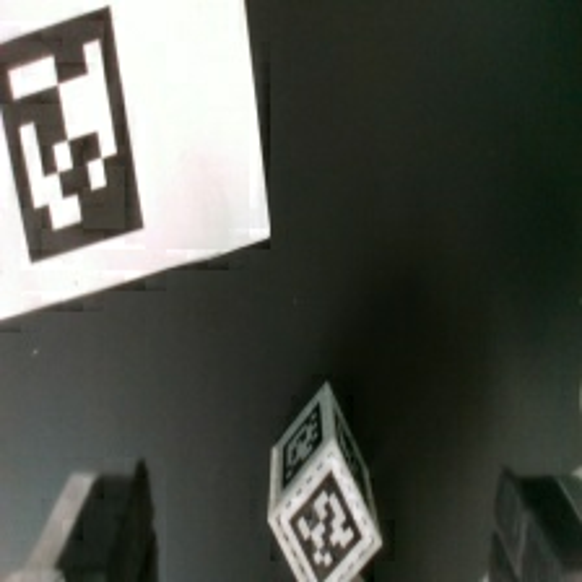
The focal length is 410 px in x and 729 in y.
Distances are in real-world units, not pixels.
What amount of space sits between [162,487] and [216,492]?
2.4 centimetres

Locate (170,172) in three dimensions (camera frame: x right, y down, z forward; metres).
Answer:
(-0.050, -0.025, 0.163)

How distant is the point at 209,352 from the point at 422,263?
3.61 inches

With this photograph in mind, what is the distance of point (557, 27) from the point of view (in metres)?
0.156

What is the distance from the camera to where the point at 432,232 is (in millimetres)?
168

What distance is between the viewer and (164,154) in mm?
162

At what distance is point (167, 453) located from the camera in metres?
0.182

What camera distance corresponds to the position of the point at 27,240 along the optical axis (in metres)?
0.166

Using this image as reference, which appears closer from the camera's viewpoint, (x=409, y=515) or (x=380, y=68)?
(x=380, y=68)

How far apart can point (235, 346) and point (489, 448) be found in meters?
0.115

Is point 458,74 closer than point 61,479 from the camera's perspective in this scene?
Yes

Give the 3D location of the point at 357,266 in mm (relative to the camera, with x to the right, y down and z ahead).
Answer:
(26, -5, 170)

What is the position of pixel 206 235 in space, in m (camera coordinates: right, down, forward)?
(-0.036, -0.012, 0.167)

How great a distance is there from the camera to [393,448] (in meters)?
0.182

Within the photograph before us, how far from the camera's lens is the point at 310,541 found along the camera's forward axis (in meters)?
0.154

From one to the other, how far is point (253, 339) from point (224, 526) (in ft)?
0.172

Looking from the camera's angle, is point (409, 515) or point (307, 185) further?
point (409, 515)

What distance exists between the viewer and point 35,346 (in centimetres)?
17.4

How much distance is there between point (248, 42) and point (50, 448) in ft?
0.429

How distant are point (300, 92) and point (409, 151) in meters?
0.045

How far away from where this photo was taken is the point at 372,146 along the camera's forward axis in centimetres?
16.2
